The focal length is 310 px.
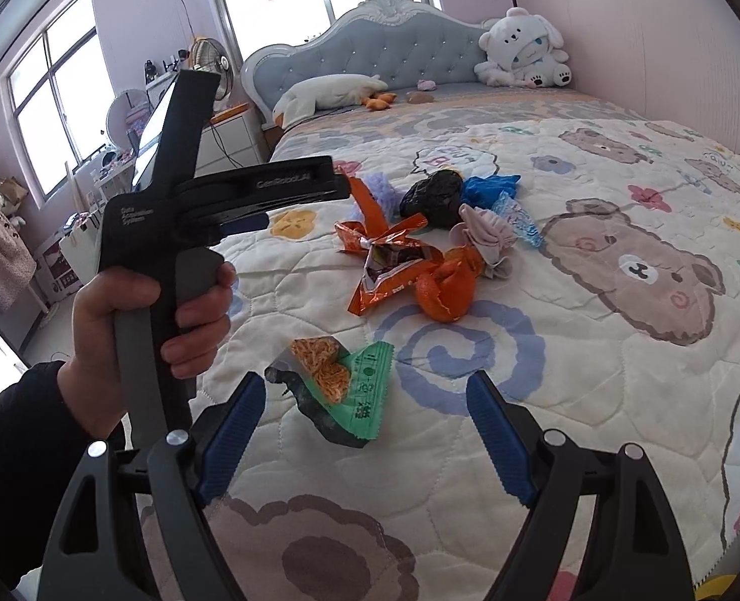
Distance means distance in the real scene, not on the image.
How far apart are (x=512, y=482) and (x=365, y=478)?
96mm

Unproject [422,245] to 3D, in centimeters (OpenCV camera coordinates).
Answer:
(4.4, -4.5, 24.9)

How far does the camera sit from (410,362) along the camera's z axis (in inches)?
7.90

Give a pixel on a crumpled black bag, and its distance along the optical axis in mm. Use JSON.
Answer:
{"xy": [431, 198], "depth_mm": 292}

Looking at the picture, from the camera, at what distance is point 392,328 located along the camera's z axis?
0.747ft

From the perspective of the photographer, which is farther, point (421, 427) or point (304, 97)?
point (304, 97)

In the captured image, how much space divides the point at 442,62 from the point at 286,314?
212.7 centimetres

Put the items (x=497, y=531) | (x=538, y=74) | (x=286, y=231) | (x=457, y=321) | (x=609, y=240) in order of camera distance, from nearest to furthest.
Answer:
(x=497, y=531) → (x=457, y=321) → (x=609, y=240) → (x=286, y=231) → (x=538, y=74)

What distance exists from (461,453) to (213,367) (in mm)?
189

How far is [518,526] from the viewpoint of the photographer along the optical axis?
11.1 centimetres

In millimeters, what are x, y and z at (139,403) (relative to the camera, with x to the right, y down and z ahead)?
(-122, 56, 123)

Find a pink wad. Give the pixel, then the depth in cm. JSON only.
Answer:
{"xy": [486, 233], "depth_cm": 24.8}

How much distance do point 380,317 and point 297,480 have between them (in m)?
0.14

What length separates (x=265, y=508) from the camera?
0.13 meters

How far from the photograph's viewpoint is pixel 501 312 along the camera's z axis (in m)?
0.22

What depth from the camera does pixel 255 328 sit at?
0.25 meters

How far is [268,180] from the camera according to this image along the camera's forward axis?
0.471ft

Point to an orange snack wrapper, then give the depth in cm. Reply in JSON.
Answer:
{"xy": [396, 258], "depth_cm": 25.7}

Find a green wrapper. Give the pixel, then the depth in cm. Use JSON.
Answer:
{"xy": [361, 398], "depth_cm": 15.6}

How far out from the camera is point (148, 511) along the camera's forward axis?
0.441ft

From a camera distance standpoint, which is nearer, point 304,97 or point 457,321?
point 457,321
